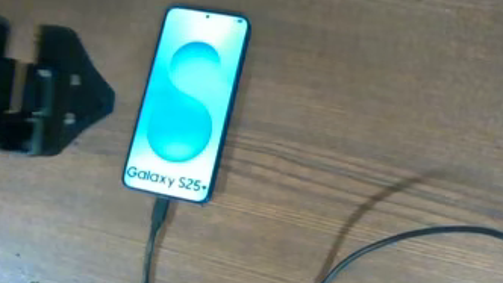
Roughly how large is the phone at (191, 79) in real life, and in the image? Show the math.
Real size ~ 15.9 cm
Opposite edges: (164, 196), (208, 10)
Size in the image = sqrt((208 - 164)**2 + (196 - 10)**2) = 191 px
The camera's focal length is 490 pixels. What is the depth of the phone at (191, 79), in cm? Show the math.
Depth = focal length * real size / size in the image = 490 * 15.9 / 191 = 40.8 cm
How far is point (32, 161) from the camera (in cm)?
41.6
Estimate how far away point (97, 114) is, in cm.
31.0
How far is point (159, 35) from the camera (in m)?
0.426
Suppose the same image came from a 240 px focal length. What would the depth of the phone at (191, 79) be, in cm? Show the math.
Depth = focal length * real size / size in the image = 240 * 15.9 / 191 = 20.0 cm
